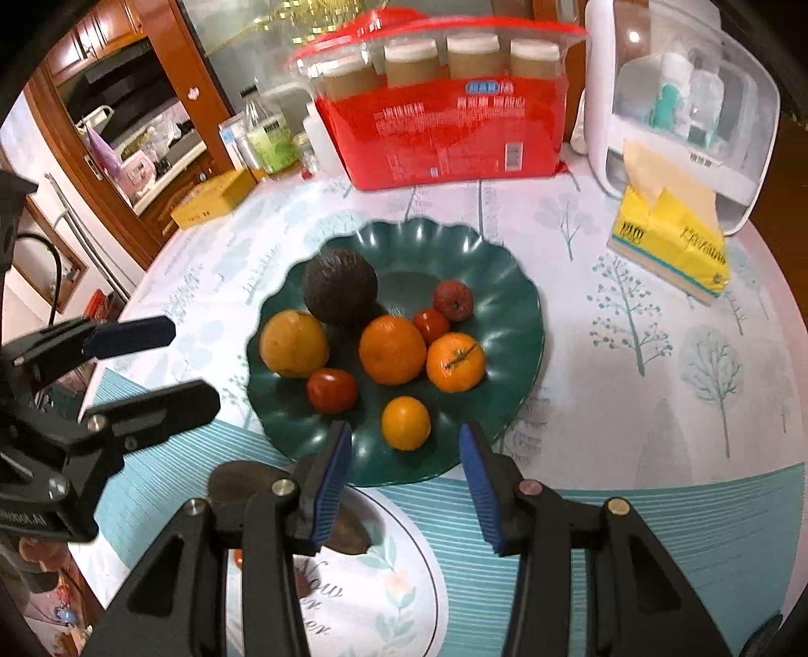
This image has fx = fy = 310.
Does the smaller orange located at (x=455, y=359) have a width larger than 8.5cm? (Y/N)

N

Is the measured width of the wrinkled red fruit located at (x=453, y=299) above 5.7cm? (Y/N)

N

To put the smaller orange located at (x=455, y=359) where the tomato located at (x=332, y=391) is, should it go right or left in the photo?

left

To reach the green bowl located at (x=416, y=254) in this image, which way should the smaller orange located at (x=455, y=359) go vertically?

up

The green bowl located at (x=416, y=254) needs to end up where the tomato located at (x=332, y=391) is; how far left/right, up/down and forward/back should it go by the camera's axes?

left by 6.1cm, down by 11.7cm, back by 7.3cm

Please state how far the tomato located at (x=332, y=391) has to travel left/right, up/down and forward/back, in directions relative to the camera, to get to the wrinkled red fruit located at (x=453, y=299).

right by 8.5cm, up by 6.5cm, forward by 1.7cm

i need to know: does the green bowl located at (x=416, y=254) go farther from the camera or closer to the camera when it's moved to the smaller orange located at (x=455, y=359)?

closer

